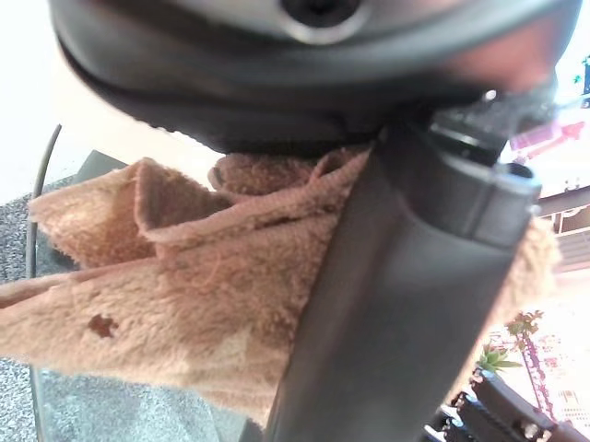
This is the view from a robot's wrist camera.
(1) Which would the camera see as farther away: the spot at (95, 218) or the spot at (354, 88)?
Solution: spot at (95, 218)
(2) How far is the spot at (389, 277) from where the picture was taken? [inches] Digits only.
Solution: 3
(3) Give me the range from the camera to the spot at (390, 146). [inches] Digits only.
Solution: 3
